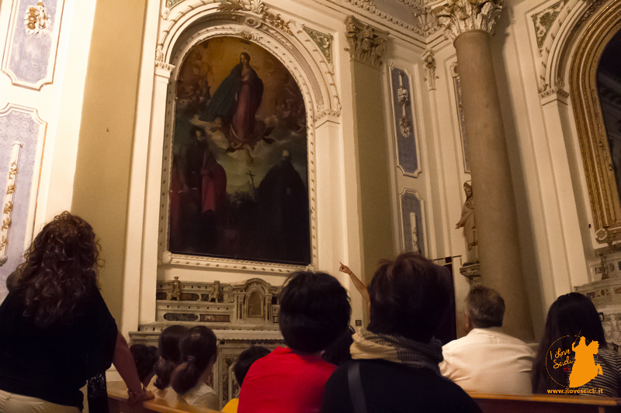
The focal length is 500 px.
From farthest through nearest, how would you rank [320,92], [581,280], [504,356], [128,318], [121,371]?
[320,92] → [581,280] → [128,318] → [504,356] → [121,371]

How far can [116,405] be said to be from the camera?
2572 mm

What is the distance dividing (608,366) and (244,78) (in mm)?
7178

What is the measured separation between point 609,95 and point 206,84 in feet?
21.9

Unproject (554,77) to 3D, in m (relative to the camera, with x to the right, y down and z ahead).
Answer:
(4.23, -2.23, 8.61)

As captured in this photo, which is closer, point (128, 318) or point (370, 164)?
point (128, 318)

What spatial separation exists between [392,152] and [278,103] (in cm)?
241

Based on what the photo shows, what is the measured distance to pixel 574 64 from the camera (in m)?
8.62

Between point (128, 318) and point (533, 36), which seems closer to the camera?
point (128, 318)

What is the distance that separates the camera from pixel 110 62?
6.95 meters

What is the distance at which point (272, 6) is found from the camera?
8.86m

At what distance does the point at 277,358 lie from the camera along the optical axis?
190 cm

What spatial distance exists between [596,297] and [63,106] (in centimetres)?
775

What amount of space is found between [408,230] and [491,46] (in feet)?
12.7

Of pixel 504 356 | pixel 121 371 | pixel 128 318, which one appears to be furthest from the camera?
pixel 128 318

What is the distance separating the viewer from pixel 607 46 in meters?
8.33

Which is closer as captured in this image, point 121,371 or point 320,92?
point 121,371

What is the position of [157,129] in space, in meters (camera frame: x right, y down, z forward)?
(-2.23, -1.13, 7.24)

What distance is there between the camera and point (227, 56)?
332 inches

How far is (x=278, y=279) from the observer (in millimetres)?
7812

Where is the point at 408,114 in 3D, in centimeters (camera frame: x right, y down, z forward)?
(198, -186, 1002)

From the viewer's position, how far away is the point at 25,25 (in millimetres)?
6590

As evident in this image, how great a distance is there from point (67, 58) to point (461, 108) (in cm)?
698
